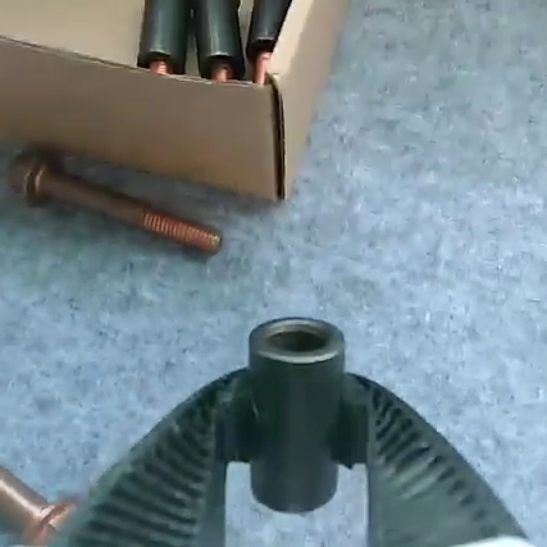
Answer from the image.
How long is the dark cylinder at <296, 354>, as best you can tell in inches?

1.5 inches

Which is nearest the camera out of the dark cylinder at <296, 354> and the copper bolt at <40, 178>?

The dark cylinder

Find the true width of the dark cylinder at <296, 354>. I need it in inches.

0.6 inches

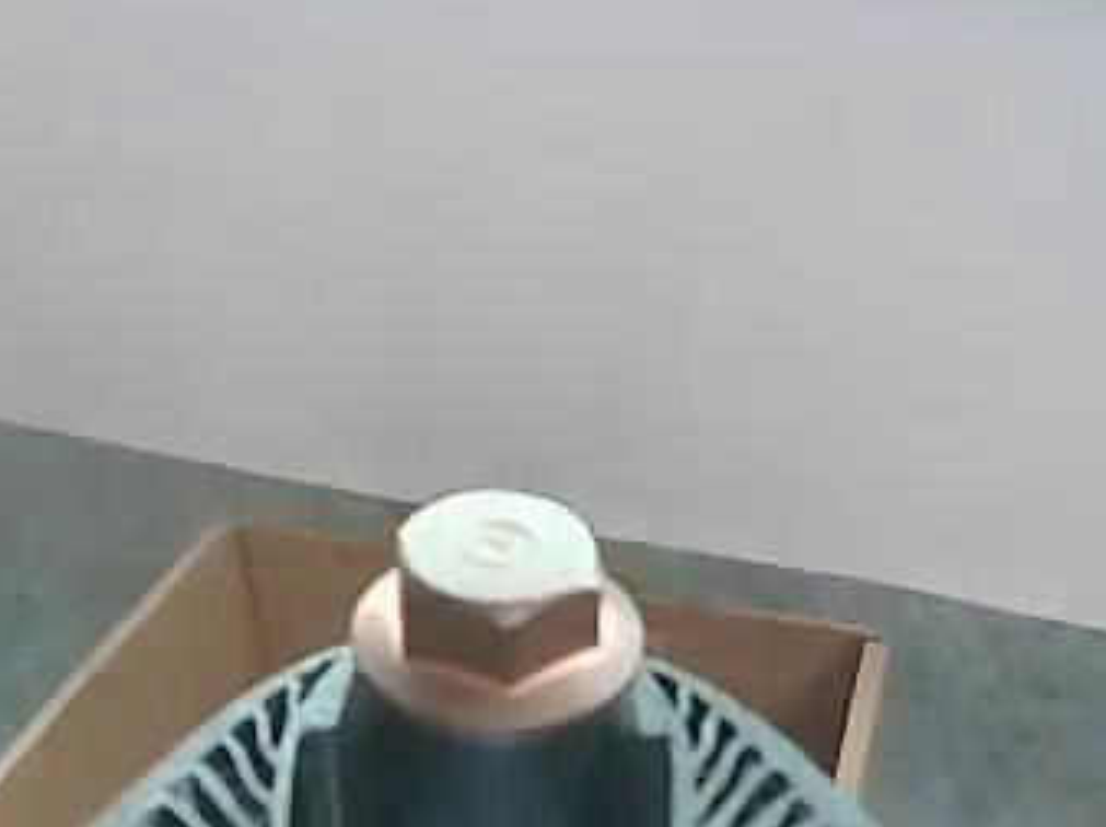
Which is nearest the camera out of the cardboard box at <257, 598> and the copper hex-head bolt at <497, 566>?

The copper hex-head bolt

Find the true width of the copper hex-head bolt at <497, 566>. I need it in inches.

0.6 inches

